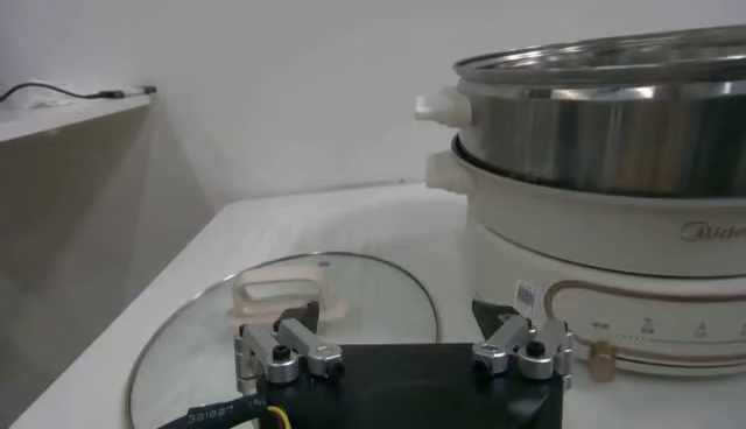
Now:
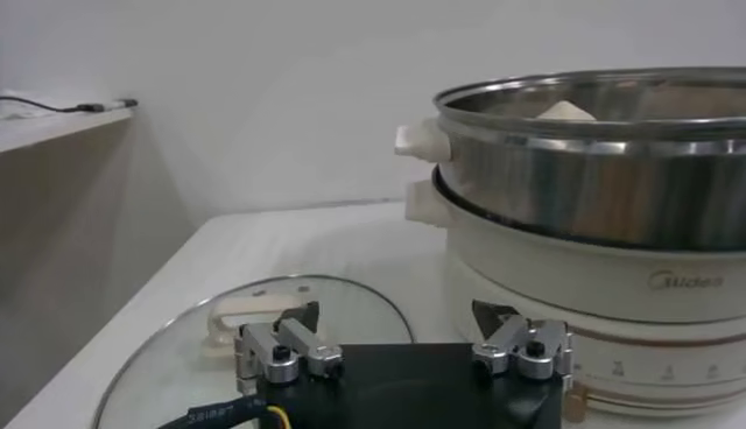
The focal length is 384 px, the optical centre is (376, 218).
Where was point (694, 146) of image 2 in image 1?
[728, 85]
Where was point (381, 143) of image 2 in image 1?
[399, 120]
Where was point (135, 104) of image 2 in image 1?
[154, 91]
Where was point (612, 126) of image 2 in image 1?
[640, 69]
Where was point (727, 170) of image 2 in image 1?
out of view
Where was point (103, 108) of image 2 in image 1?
[123, 95]
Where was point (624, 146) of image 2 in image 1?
[652, 90]
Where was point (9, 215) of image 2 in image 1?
[38, 204]
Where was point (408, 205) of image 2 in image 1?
[428, 175]
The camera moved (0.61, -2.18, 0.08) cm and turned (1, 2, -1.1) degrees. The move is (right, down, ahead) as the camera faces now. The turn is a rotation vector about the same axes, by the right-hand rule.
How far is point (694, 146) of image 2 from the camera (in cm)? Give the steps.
In image 1: (728, 85)
Lens distortion: small
Without the rotation = (728, 85) rotated by (-1, -2, 1.1) degrees = (705, 103)
Shift in y = 103 − 146 = -43 px
Pixels from centre = 103 − 218 = -115 px
Depth = (focal length × move down − pixels from centre × move ahead) ÷ shift = (384 × (-2.18) − (-115) × 0.08) ÷ (-43) = (-837.12 − (-9.2)) ÷ (-43) = -827.92 ÷ (-43) = 19.3 cm
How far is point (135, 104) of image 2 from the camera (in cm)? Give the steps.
In image 1: (154, 91)
Lens distortion: small
Without the rotation = (154, 91) rotated by (-1, -2, 1.1) degrees = (140, 91)
Shift in y = 91 − 104 = -13 px
Pixels from centre = 91 − 218 = -127 px
Depth = (focal length × move down − pixels from centre × move ahead) ÷ shift = (384 × (-2.18) − (-127) × 0.08) ÷ (-13) = (-837.12 − (-10.16)) ÷ (-13) = -826.96 ÷ (-13) = 63.6 cm
